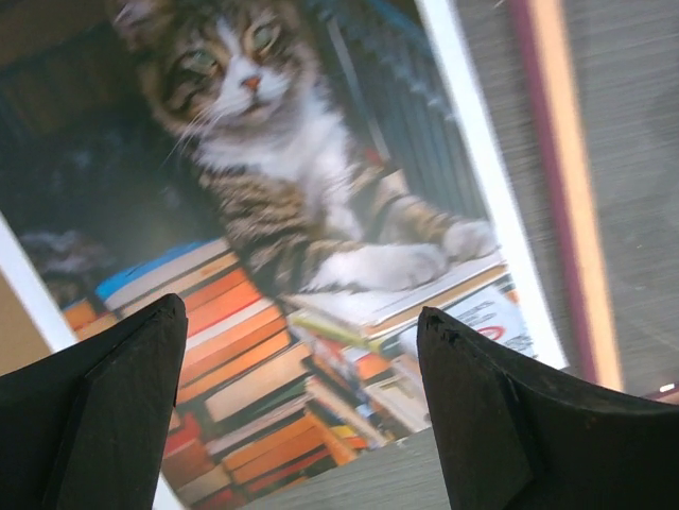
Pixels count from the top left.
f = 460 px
[request] From this vantage point, how far off is the spot at pixel (446, 170)? Answer in a sentence.
[reply] I'd estimate 284 mm.
[request] What's the z-distance of the spot at pixel (649, 151) from the camera? Tell me briefly.
[reply] Roughly 303 mm.
[request] Distance between the spot at pixel (649, 151) and the spot at pixel (92, 146) please
Answer in a sentence.
[reply] The distance is about 342 mm.
[request] Which is nearest the camera out of the spot at pixel (181, 77) and the spot at pixel (372, 486)? Tell me briefly.
[reply] The spot at pixel (181, 77), it seems.
[request] Checking: how far is the spot at pixel (446, 170) from the spot at pixel (372, 486)? Tell me briefly.
[reply] roughly 226 mm
[request] What is the depth value of the spot at pixel (92, 146)? Tell me briefly.
[reply] Approximately 251 mm.
